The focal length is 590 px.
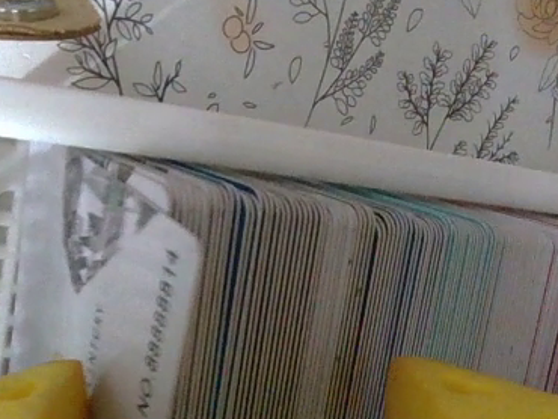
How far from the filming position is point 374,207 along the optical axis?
95mm

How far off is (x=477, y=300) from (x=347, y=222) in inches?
1.27

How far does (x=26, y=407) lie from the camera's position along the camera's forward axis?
7.4cm

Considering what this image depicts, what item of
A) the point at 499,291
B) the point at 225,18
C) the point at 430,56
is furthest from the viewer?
the point at 430,56

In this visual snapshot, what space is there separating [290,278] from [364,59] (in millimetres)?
82

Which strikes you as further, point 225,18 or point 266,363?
point 225,18

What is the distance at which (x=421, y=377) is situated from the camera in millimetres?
83

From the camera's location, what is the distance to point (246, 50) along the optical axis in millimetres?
136

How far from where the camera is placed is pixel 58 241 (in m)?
0.10

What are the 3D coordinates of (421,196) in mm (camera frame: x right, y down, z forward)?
(27, -3, 115)

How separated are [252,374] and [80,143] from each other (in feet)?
0.14

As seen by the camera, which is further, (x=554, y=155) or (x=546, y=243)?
(x=554, y=155)

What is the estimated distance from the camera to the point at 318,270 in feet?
0.29

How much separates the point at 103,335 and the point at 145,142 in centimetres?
2.9

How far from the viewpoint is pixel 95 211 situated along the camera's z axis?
85 millimetres

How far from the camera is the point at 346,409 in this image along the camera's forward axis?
9.9 centimetres

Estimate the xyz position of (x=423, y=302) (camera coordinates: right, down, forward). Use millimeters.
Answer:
(24, 15, 101)
